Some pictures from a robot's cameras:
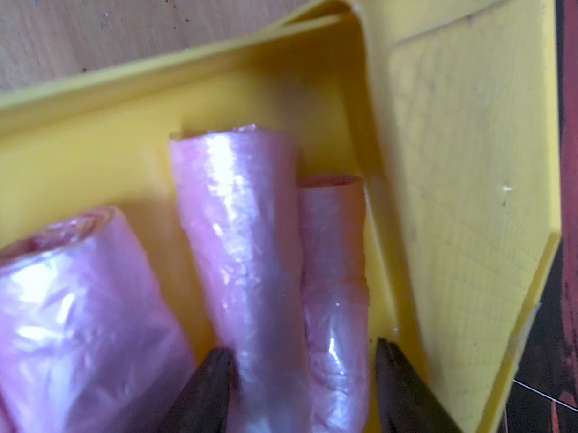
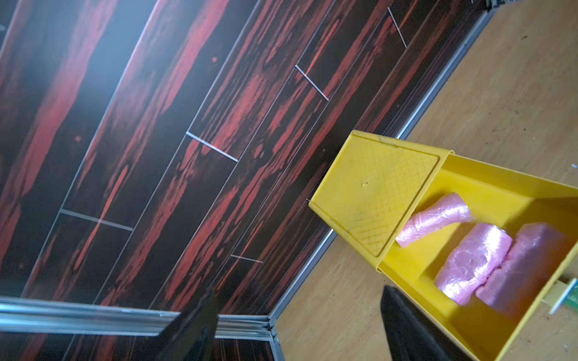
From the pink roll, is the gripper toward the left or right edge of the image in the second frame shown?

left

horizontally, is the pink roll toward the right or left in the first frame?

left

